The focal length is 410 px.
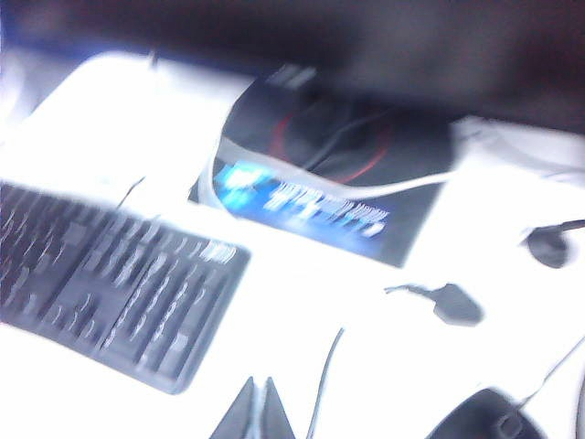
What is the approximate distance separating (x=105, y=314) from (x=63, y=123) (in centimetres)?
30.9

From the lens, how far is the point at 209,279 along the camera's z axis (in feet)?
1.242

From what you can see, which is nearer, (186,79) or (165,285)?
(165,285)

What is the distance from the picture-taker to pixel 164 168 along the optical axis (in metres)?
0.481

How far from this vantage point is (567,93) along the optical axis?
243 millimetres

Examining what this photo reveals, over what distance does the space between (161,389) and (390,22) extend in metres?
0.317

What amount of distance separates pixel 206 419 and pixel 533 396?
0.249 m

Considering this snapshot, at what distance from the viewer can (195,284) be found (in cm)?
37.7

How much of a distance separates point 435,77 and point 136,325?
306 millimetres

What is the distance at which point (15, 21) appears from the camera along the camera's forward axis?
41.8 centimetres

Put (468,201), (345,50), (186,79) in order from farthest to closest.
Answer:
(186,79)
(468,201)
(345,50)

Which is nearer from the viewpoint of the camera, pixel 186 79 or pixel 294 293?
pixel 294 293

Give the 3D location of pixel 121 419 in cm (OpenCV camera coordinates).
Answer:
(-14.4, 16.3, 34.0)

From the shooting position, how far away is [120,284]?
0.385 m

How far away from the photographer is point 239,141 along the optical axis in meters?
0.478

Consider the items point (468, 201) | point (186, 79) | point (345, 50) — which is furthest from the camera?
point (186, 79)

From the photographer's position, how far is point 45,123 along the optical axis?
0.553 meters

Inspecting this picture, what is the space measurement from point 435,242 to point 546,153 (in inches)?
5.99

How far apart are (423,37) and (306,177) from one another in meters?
0.206

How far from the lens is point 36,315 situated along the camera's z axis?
0.379 metres

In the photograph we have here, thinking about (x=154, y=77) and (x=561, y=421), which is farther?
(x=154, y=77)

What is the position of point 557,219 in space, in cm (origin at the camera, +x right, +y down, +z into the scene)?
(21.5, 0.2, 34.7)

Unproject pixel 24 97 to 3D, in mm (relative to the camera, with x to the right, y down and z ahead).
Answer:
(-404, -178, 616)
